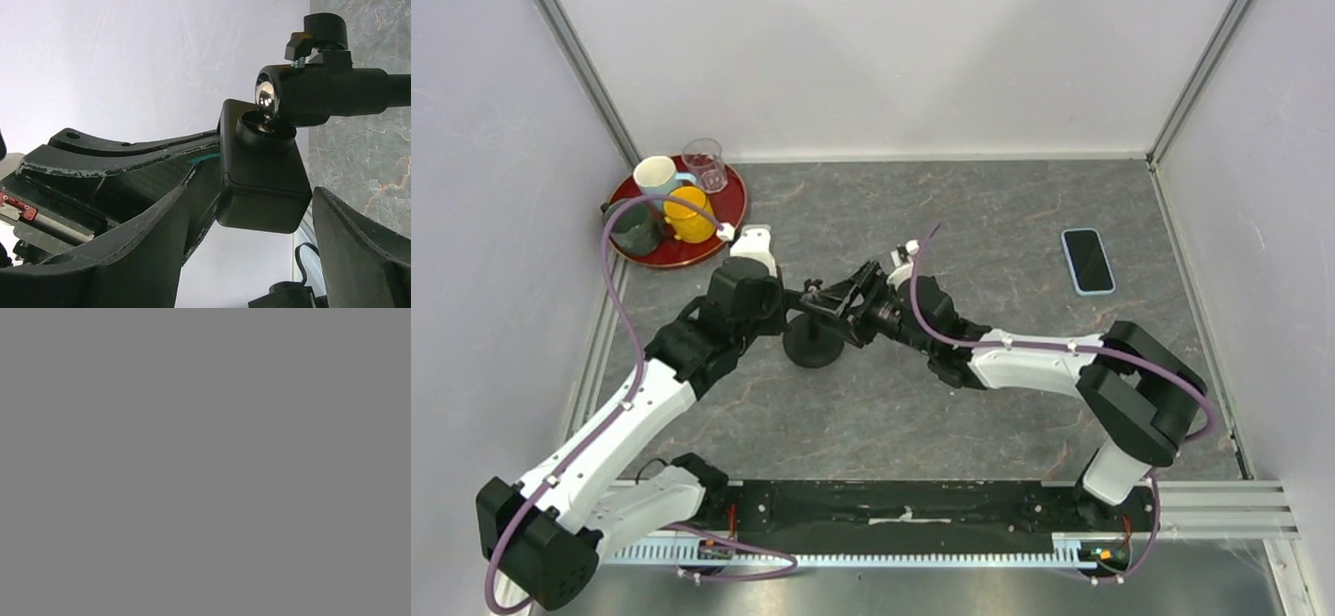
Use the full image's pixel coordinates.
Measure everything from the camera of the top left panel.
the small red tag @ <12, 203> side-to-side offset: 11.6 centimeters to the left
